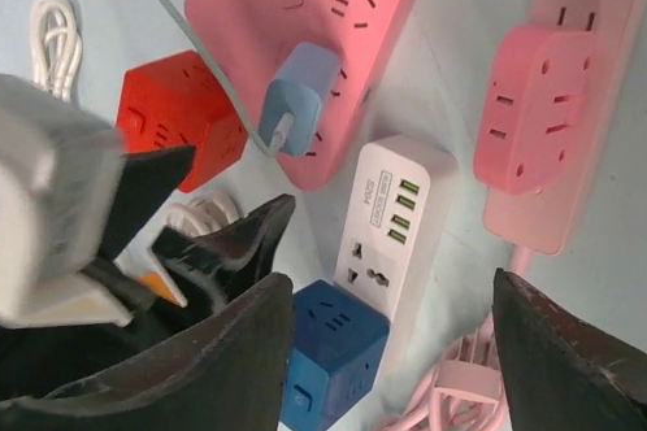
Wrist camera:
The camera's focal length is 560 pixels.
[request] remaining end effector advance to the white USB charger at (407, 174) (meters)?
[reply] 0.130
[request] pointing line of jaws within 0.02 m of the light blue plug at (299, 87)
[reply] No
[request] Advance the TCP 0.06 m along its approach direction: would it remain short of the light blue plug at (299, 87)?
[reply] Yes
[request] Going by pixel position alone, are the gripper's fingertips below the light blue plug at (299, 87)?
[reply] Yes
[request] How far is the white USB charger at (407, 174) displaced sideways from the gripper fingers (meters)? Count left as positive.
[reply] -0.007
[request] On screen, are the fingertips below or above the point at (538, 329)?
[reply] Above
